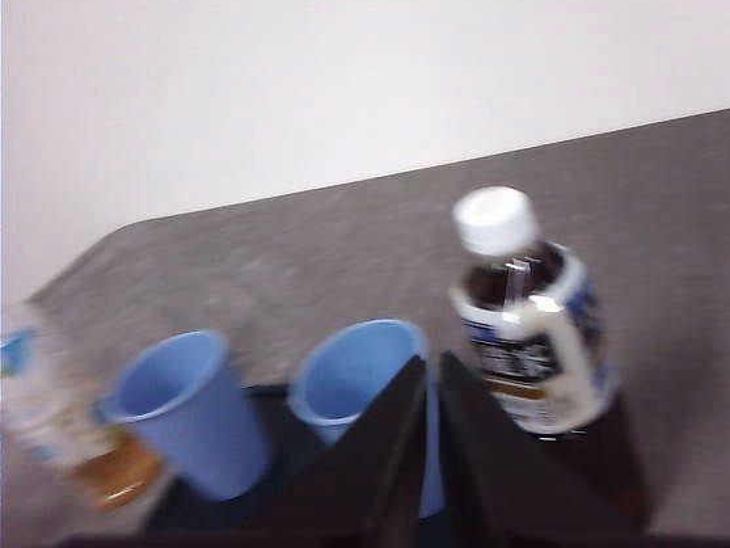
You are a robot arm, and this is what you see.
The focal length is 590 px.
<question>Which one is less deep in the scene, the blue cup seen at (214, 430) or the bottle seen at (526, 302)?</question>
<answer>the bottle</answer>
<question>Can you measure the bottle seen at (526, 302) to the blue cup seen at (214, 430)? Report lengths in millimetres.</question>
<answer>257 mm</answer>
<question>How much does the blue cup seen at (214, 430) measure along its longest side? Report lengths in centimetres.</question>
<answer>12.4 cm</answer>
